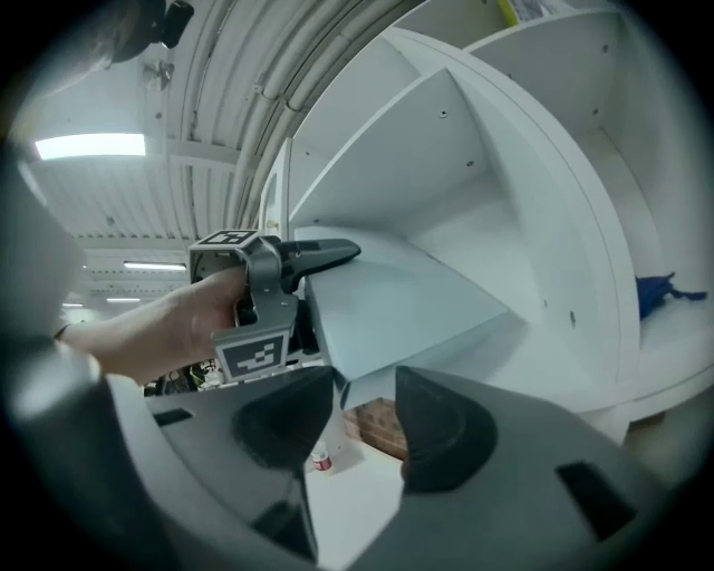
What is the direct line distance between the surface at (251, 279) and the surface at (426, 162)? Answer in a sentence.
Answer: I'd say 30.8 cm.
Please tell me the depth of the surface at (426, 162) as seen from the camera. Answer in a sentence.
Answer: The surface at (426, 162) sits about 23.9 cm away.
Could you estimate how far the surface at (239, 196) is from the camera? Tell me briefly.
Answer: About 126.9 cm from the camera.
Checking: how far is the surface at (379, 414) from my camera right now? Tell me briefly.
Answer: Somewhere near 56.1 cm.
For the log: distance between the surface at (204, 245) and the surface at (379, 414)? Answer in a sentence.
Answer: It comes to 73.5 cm.
